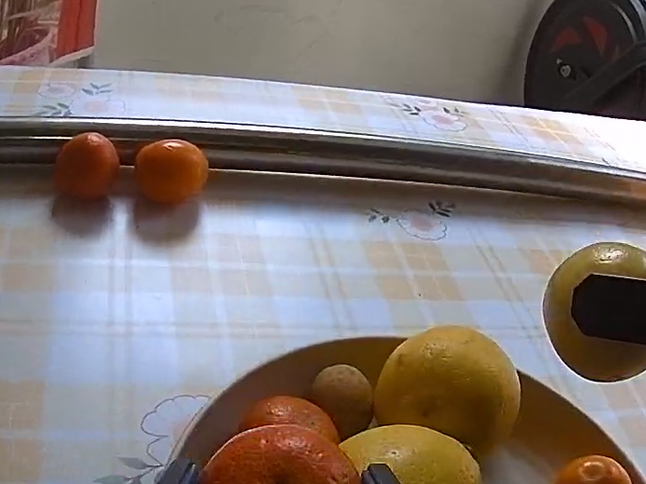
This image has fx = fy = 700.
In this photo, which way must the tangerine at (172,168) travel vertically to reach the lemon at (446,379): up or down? down
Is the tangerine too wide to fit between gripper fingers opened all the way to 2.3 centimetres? yes
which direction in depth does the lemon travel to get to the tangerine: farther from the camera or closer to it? farther
